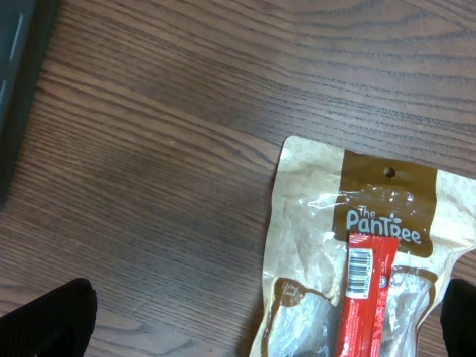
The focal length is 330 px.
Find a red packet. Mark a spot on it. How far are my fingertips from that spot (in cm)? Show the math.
Where the fingertips would meet: pixel (260, 297), depth ≈ 9.5 cm
Red packet: pixel (370, 249), depth ≈ 21.3 cm
Ahead = object depth − fingertip depth = 21.3 − 9.5 = 11.8 cm
Right of the fingertips ≈ 7.1 cm
Down from the fingertips ≈ 1.1 cm
Distance = √(ahead² + right² + down²) = √(11.8² + 7.1² + 1.1²) = 13.8 cm
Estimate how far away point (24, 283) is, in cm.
24.2
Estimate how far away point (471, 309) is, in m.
0.08
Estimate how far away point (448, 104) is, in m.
0.23
